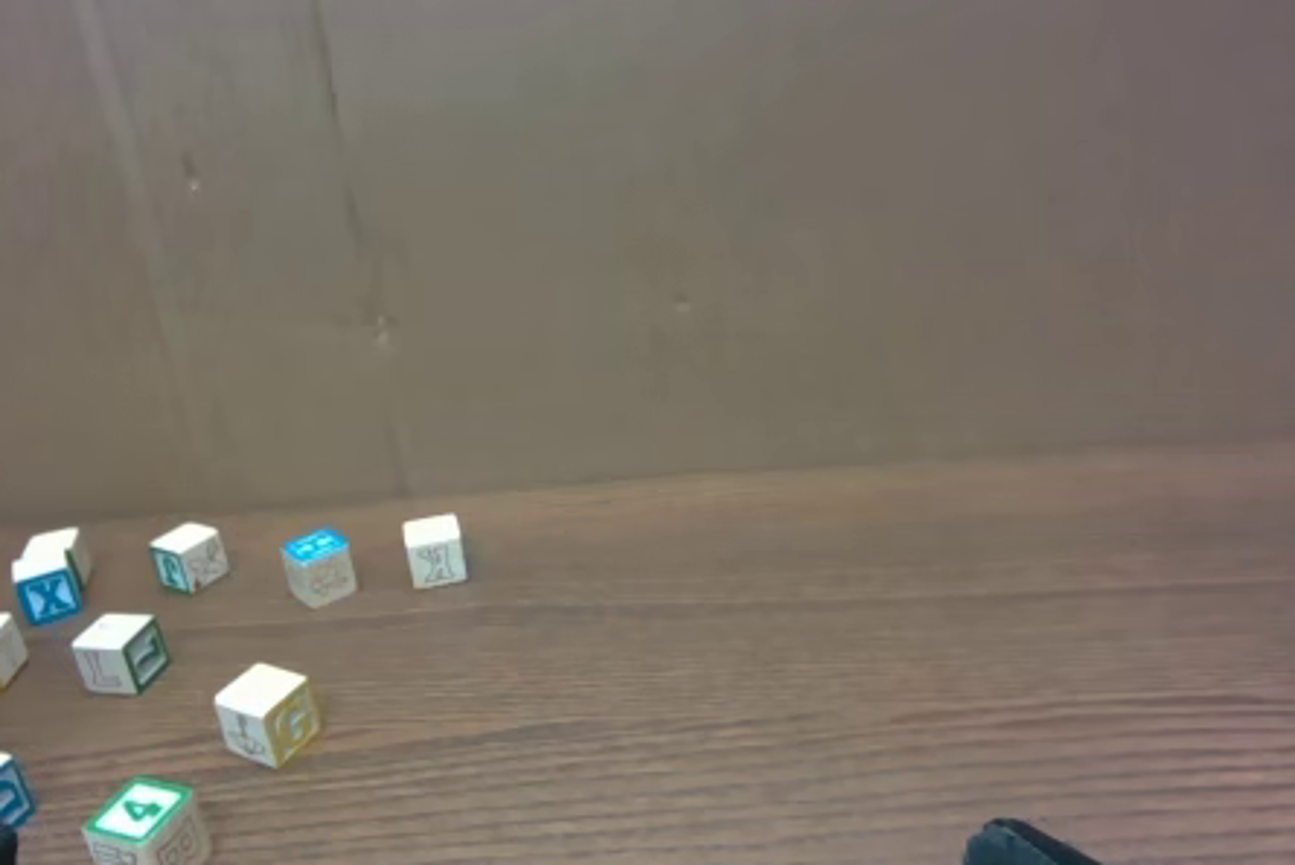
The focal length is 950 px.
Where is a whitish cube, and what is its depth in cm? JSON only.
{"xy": [120, 650], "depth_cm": 45.9}
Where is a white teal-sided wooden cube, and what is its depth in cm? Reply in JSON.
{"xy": [146, 831], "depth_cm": 33.5}
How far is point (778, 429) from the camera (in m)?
0.609
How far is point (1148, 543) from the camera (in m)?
0.482
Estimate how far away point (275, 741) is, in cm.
40.0
